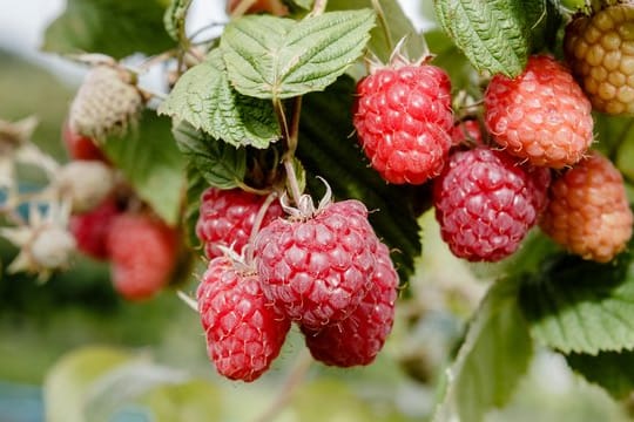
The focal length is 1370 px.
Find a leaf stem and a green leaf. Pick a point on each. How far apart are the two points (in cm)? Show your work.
Leaf stem: pixel (290, 143), depth ~ 24.3 cm
Green leaf: pixel (356, 170), depth ~ 26.3 cm
Difference across the image ~ 1.3 cm
Depth difference = 26.3 - 24.3 = 2.0 cm
Straight-line distance = sqrt(difference across the image**2 + depth difference**2) = sqrt(1.3**2 + 2.0**2) = 2.4 cm
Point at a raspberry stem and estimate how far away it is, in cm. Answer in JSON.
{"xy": [257, 226], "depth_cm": 24.3}
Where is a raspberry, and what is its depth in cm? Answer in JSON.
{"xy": [318, 263], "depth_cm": 22.7}
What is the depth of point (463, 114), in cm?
25.9
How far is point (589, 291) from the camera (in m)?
0.296
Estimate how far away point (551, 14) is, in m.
0.249
